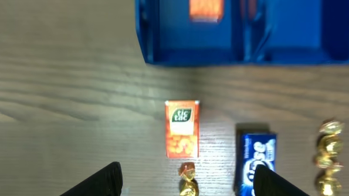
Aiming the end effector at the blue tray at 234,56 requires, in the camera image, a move up.
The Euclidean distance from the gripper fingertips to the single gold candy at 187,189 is 13.2 centimeters.
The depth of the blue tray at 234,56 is 19.6 centimeters.
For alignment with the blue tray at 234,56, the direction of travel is right.
